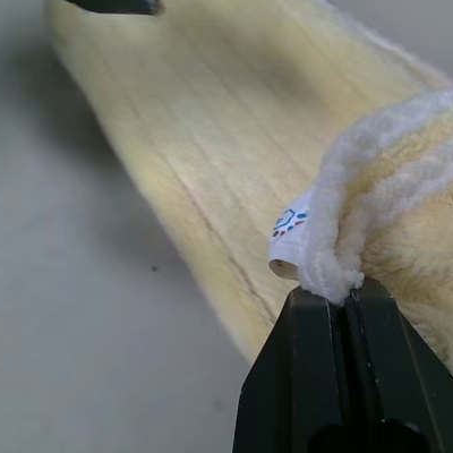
(1) What is the longest dimension of the small white label seen at x=291, y=223? (in cm)
Solution: 1.6
